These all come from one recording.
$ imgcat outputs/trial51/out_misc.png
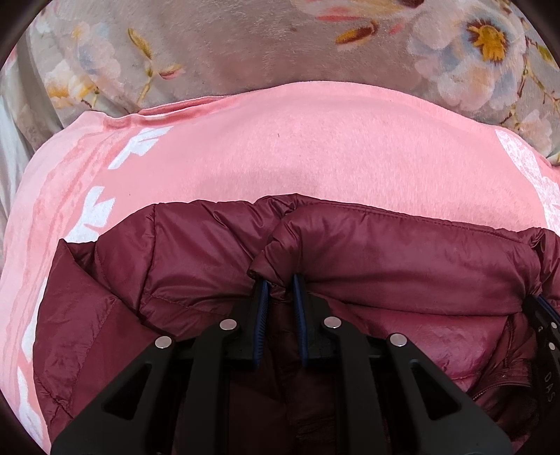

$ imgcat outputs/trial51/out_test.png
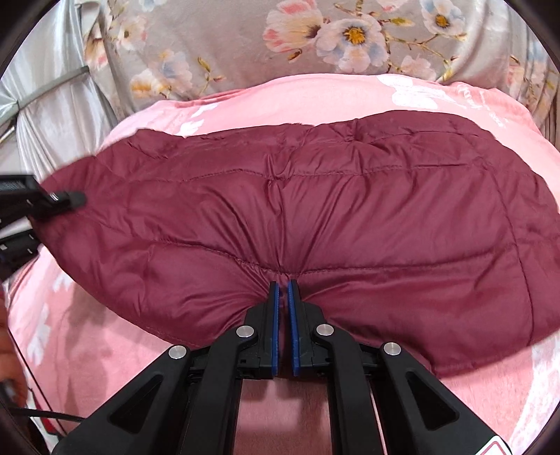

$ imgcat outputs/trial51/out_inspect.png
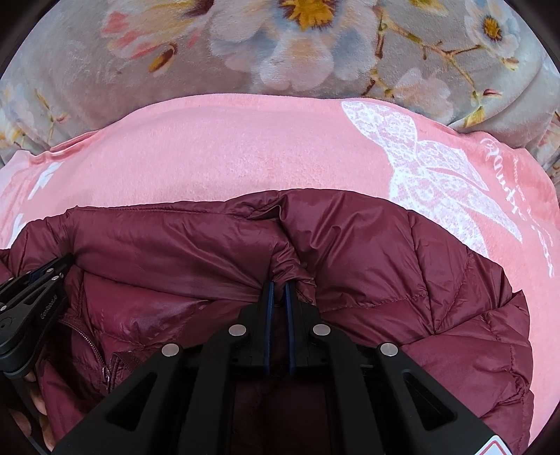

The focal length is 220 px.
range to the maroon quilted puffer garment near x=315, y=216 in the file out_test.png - 12.9 cm
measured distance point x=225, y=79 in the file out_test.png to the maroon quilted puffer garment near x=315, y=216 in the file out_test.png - 69.5 cm
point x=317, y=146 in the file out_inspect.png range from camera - 19.1 cm
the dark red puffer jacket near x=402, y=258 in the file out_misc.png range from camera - 9.4 cm
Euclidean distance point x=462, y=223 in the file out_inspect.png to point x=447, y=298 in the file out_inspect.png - 9.7 cm
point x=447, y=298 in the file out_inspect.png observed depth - 9.1 cm
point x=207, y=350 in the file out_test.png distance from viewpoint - 7.0 cm
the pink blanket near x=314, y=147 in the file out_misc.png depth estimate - 16.0 cm
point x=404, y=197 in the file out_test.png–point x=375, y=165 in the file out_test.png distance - 3.6 cm
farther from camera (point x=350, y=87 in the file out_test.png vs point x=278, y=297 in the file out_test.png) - point x=350, y=87 in the file out_test.png
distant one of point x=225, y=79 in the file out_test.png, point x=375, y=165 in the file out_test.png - point x=225, y=79 in the file out_test.png
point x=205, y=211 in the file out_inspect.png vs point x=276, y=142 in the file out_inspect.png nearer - point x=205, y=211 in the file out_inspect.png
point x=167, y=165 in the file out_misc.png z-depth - 19.7 cm
